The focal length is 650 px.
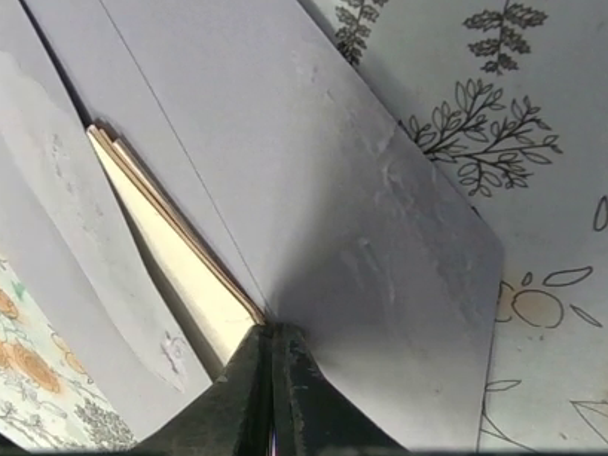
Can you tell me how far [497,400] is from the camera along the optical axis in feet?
0.407

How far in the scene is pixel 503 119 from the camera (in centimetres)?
9.1

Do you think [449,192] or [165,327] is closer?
[449,192]

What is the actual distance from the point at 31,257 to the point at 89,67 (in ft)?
0.289

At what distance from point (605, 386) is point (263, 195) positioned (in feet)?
0.227

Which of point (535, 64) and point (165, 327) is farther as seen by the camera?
point (165, 327)

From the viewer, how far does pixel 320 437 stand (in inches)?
3.19

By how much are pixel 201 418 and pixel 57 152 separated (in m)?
0.091

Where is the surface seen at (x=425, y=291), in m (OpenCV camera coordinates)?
(0.022, 0.012, 0.117)

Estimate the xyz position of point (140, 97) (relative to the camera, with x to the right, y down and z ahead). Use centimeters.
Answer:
(-3.3, -2.6, 12.8)

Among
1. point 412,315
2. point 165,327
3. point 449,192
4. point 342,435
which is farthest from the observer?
point 165,327

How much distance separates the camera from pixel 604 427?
0.113m

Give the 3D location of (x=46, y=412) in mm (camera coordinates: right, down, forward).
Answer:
(-123, 88, 296)

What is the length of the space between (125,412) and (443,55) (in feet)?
0.616

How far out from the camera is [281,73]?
10.6 cm

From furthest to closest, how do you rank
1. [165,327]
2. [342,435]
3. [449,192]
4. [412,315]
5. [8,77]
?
[165,327] → [8,77] → [412,315] → [449,192] → [342,435]

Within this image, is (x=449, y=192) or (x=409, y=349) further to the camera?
(x=409, y=349)

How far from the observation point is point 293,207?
123mm

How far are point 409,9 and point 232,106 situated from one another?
3.9 cm

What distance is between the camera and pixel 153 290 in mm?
166

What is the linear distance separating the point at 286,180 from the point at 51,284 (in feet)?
0.375

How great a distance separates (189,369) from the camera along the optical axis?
18.0cm

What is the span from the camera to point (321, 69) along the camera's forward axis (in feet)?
0.334
